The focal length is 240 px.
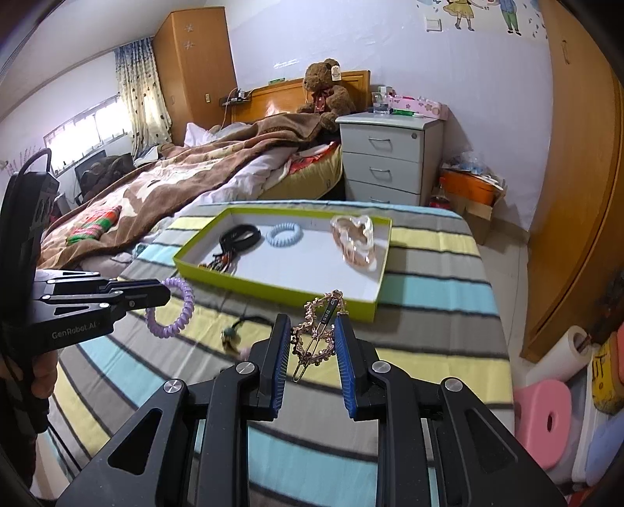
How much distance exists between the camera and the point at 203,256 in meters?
0.348

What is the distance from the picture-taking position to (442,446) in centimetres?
4.8

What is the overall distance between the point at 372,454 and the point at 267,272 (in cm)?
23.7

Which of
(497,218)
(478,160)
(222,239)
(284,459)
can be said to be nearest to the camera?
(284,459)

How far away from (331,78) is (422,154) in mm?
649

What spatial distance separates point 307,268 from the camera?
0.299m

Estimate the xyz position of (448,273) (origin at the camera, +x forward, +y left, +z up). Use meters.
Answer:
(0.261, -0.170, -0.014)

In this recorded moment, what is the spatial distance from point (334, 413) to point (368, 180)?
3.383 feet

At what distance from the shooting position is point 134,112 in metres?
1.681

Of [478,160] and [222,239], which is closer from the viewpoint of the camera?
[222,239]

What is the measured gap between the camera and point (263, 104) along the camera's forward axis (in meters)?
1.658

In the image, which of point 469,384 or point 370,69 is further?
point 370,69

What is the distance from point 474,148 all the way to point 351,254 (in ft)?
4.005

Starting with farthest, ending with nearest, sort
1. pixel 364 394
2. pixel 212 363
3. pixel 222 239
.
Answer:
pixel 222 239 → pixel 212 363 → pixel 364 394

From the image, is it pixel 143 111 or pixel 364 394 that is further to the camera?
pixel 143 111

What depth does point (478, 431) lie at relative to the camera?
44mm

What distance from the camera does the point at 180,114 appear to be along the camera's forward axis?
5.902 ft

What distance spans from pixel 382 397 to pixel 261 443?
0.472 ft

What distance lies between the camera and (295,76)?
1.404 metres

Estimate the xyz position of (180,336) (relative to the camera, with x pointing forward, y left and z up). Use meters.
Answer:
(0.238, 0.149, -0.086)

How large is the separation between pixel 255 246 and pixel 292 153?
80.5 cm

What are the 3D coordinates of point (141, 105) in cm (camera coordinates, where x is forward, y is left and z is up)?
(170.5, 184.5, 171.0)

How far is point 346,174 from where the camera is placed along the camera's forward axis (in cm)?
109.3
